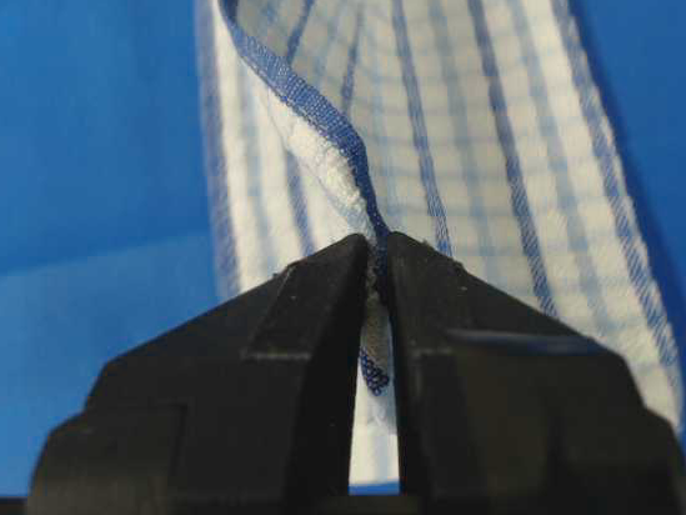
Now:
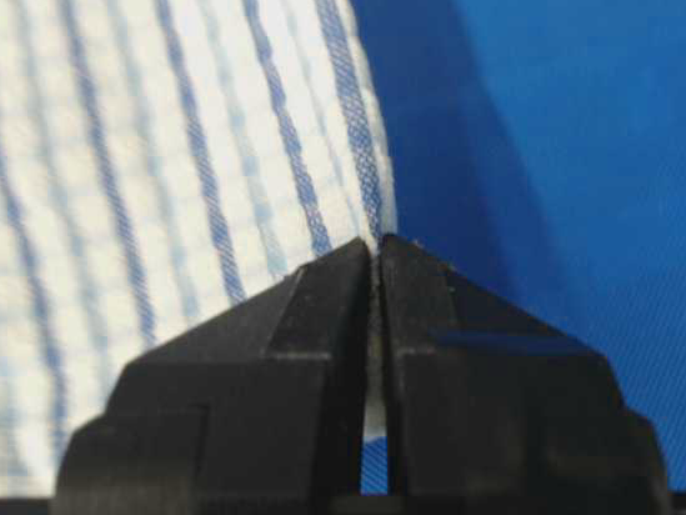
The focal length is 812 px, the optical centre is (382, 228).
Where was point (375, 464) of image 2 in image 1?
hidden
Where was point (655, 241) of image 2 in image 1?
out of view
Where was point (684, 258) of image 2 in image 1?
out of view
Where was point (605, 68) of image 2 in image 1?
out of view
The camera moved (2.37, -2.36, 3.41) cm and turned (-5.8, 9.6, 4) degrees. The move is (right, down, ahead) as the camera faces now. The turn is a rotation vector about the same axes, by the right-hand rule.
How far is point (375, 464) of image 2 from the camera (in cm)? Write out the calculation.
Match in image 1: hidden, so can't triangulate
Depth ≈ 19.4 cm
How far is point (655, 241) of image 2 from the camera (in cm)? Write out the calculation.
Match in image 1: out of view, so can't triangulate
Depth ≈ 20.1 cm
